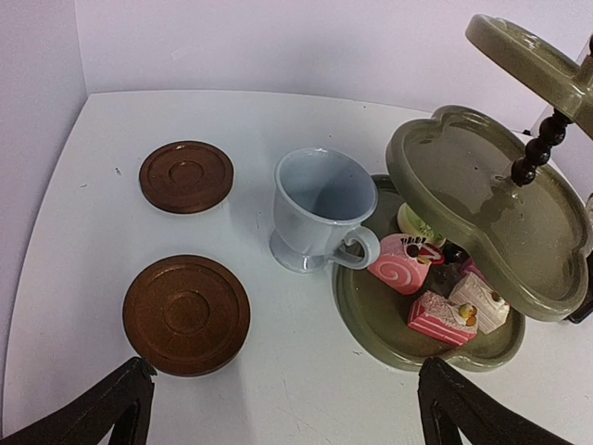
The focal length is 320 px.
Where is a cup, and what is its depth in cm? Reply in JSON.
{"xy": [326, 194], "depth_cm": 30.3}
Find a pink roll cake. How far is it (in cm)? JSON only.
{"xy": [400, 271], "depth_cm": 28.8}
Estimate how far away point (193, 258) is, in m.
0.279
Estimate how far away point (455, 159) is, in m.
0.253
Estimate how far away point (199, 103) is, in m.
0.455
